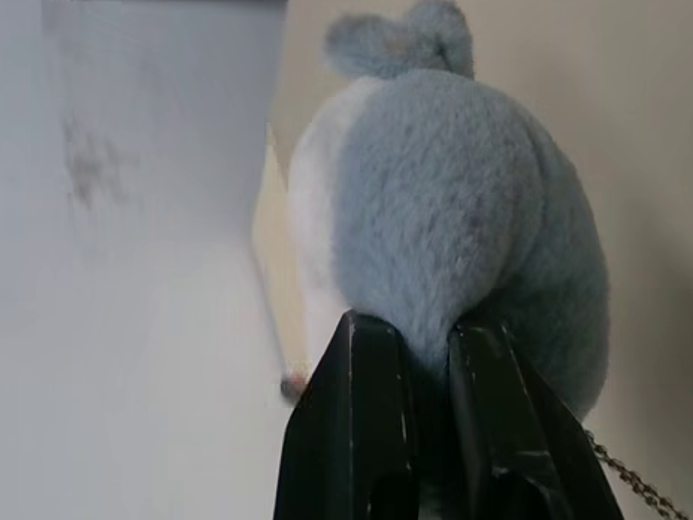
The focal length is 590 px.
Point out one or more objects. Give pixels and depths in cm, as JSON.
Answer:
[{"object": "grey plush toy", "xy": [457, 205], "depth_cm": 8.1}]

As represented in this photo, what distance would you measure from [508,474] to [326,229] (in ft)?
0.14

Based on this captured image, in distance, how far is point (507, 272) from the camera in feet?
0.29

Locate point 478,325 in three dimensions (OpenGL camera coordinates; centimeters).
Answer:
(1.8, -0.9, -8.1)

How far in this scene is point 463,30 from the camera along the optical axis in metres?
0.11

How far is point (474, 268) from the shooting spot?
0.08 m

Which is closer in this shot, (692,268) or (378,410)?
(378,410)

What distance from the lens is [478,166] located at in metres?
0.08

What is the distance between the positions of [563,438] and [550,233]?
0.04 meters

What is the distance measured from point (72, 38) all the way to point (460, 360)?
2.951 ft

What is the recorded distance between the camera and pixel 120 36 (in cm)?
83.7

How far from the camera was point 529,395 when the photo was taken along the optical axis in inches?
2.77

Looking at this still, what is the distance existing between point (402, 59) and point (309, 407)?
63mm

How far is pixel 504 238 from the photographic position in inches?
3.29

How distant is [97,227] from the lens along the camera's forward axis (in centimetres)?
78.2

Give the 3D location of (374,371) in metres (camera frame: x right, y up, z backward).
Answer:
(0.003, -0.014, -0.072)

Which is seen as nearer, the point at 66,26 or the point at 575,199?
the point at 575,199
